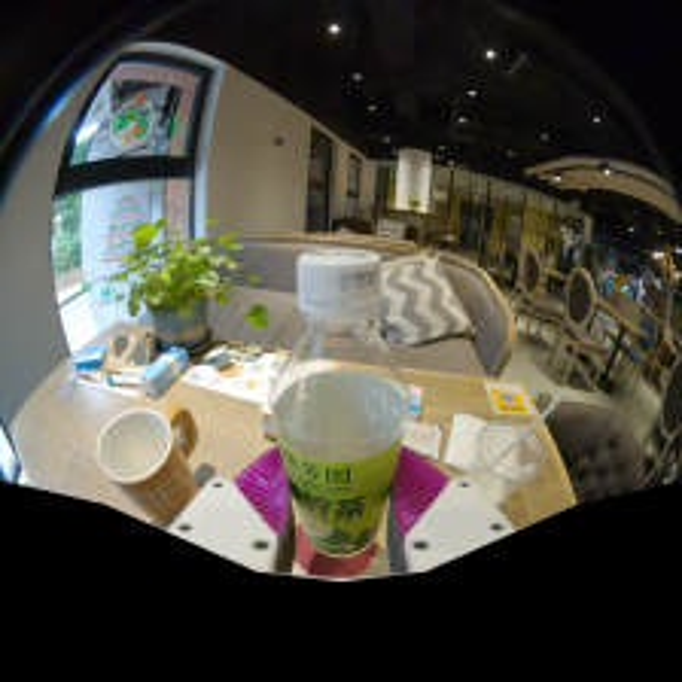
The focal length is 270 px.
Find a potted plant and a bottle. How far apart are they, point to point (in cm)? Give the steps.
Potted plant: pixel (175, 281), depth ≈ 41.6 cm
Bottle: pixel (339, 403), depth ≈ 8.1 cm
Gap in the image plane ≈ 33.7 cm
Depth gap = 41.6 - 8.1 = 33.5 cm
Distance = sqrt(gap in the image plane^2 + depth gap^2) = sqrt(33.7^2 + 33.5^2) = 47.5 cm
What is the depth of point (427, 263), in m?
1.19
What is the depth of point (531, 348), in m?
2.29
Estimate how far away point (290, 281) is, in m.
1.45
